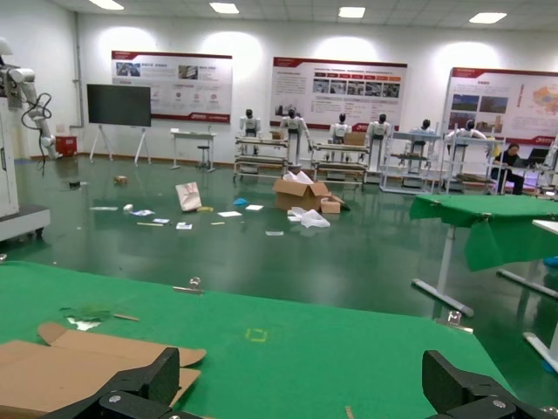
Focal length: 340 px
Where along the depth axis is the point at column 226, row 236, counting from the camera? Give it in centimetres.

351.8

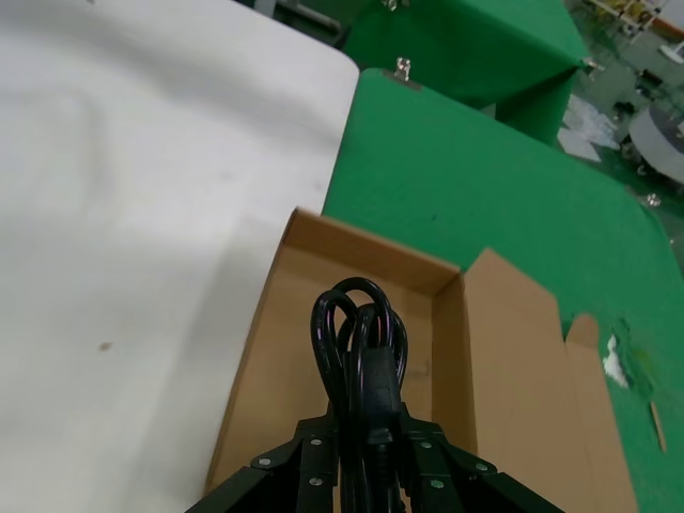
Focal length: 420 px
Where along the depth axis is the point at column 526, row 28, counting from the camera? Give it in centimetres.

108.1

